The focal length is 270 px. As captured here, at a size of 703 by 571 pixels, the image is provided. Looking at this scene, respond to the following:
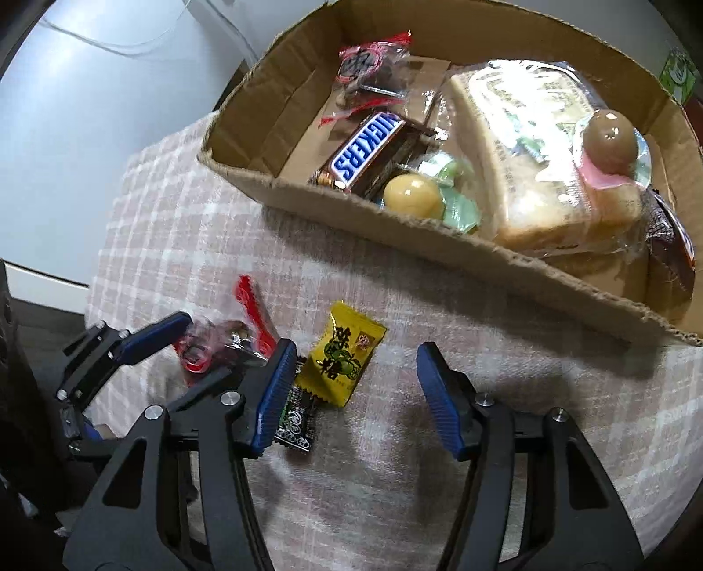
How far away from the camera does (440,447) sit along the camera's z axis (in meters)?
0.106

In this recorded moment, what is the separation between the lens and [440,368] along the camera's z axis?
0.092 m

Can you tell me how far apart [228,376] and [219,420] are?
0.198 ft

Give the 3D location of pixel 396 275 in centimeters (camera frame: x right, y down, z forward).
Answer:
(2.2, -0.1, 13.2)

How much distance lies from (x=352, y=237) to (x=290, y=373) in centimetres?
7.6

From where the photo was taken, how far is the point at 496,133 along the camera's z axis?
9.5cm

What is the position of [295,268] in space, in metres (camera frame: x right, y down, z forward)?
(-0.032, -0.005, 0.149)

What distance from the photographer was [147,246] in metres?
0.205

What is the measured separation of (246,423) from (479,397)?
0.235ft

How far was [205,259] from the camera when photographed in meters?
0.173

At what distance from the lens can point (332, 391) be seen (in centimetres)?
12.3

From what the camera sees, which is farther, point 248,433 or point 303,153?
point 303,153

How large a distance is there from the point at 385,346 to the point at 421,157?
0.093 metres

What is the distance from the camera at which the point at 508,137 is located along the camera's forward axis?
9.2cm

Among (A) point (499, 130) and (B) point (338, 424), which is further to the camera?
(B) point (338, 424)

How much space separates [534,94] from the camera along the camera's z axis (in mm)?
86

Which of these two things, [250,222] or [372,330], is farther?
[250,222]
